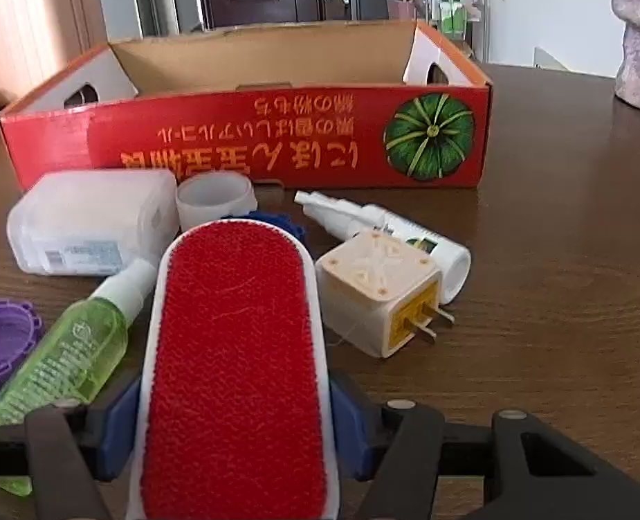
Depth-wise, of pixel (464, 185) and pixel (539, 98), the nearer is pixel (464, 185).
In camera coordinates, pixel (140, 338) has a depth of 8.9 inches.
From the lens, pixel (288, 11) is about 172.3 inches away.
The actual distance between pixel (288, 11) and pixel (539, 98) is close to 175.2 inches.
